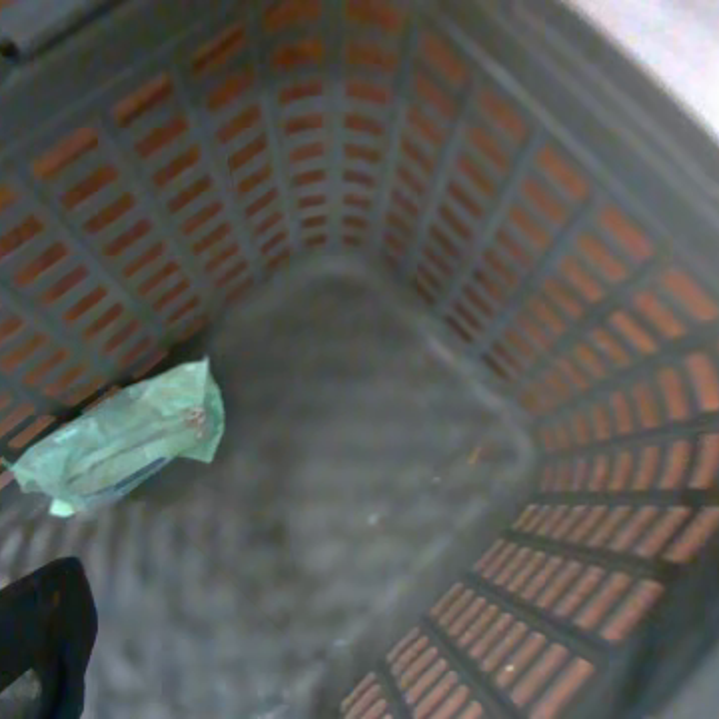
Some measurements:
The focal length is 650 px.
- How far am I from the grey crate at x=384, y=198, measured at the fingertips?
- 31.8 cm
